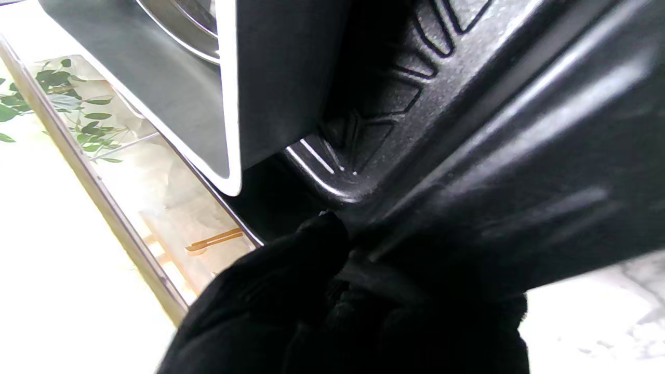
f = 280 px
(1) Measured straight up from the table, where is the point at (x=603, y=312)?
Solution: Approx. 0.0 cm
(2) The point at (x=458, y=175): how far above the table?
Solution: Approx. 7.6 cm
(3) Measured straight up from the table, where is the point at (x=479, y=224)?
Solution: Approx. 8.1 cm
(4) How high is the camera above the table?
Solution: Approx. 16.5 cm
